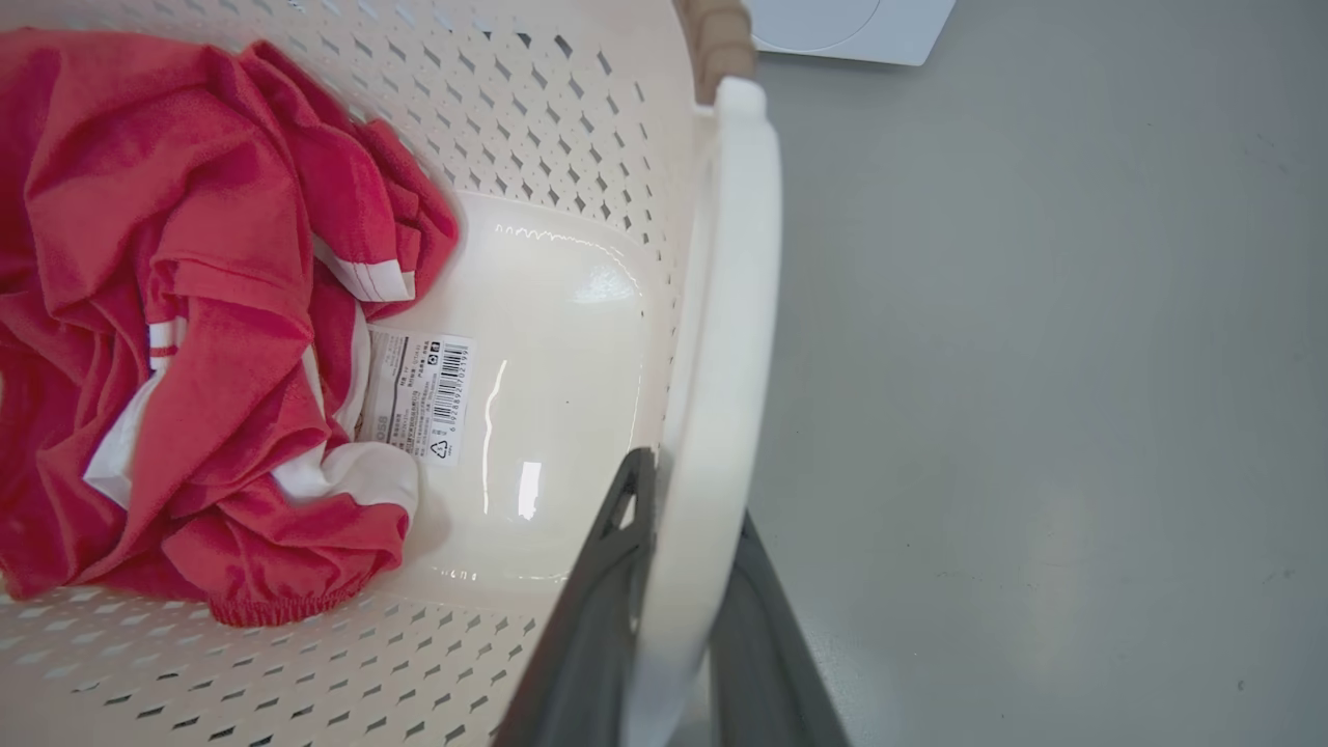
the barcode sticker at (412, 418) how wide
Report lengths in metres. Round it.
around 0.04 m
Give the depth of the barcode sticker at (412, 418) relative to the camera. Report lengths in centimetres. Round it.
around 21 cm
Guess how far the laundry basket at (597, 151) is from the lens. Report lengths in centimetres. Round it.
around 16 cm
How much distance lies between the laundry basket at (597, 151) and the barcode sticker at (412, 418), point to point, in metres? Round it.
around 0.13 m
